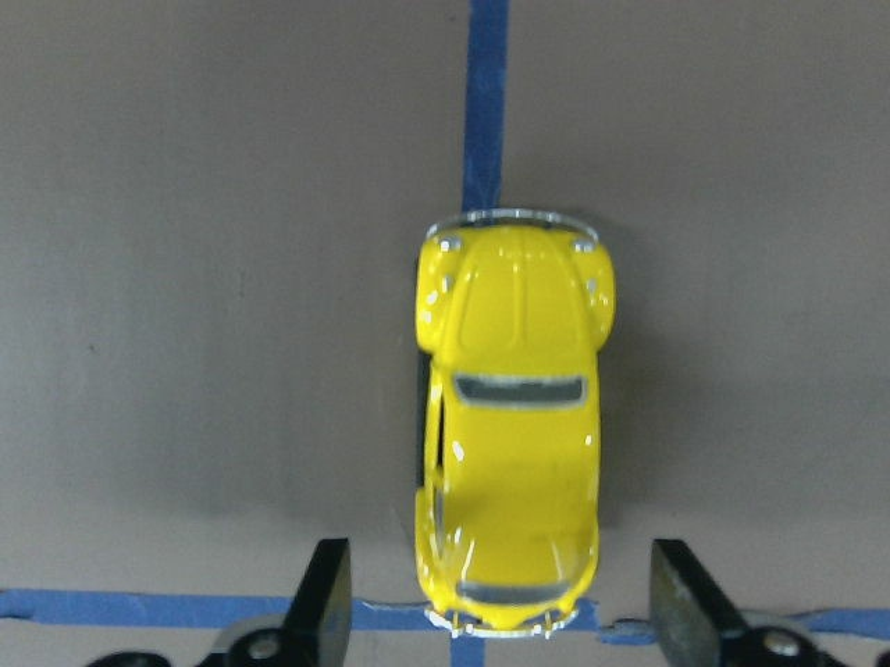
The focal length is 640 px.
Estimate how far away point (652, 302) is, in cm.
17.5
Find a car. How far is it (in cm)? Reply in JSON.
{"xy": [513, 431], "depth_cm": 13.9}
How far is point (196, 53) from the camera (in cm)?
16.3
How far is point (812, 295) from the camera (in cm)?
17.6
